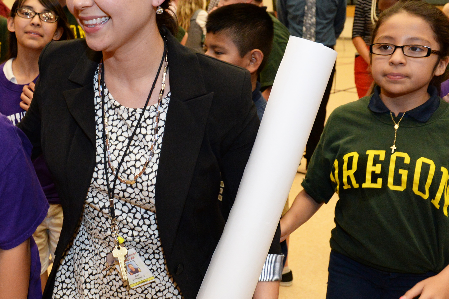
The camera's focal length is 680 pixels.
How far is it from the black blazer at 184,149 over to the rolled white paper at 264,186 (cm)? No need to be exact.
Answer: 14 centimetres
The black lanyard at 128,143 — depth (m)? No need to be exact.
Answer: 1.10 metres
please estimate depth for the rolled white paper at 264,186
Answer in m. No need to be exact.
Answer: 1.01 metres
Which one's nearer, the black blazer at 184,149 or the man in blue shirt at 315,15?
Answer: the black blazer
